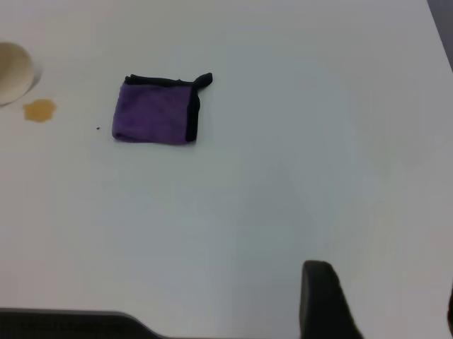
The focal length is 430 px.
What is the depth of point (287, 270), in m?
0.486
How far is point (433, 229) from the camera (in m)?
0.515
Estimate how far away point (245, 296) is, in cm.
47.1
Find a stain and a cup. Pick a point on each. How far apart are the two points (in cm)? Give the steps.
Stain: at (38, 111), depth ≈ 59.7 cm
Cup: at (16, 63), depth ≈ 62.0 cm
Difference in the image plane ≈ 8.2 cm
Depth difference = 62.0 − 59.7 = 2.3 cm
Straight-line distance = √(difference in the image plane² + depth difference²) = √(8.2² + 2.3²) = 8.5 cm
